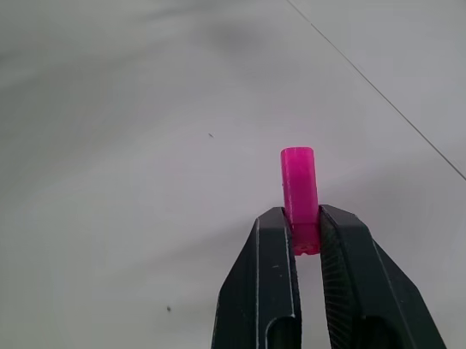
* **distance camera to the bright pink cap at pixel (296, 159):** 9.9 centimeters.
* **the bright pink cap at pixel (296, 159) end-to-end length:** 3.1 centimeters.
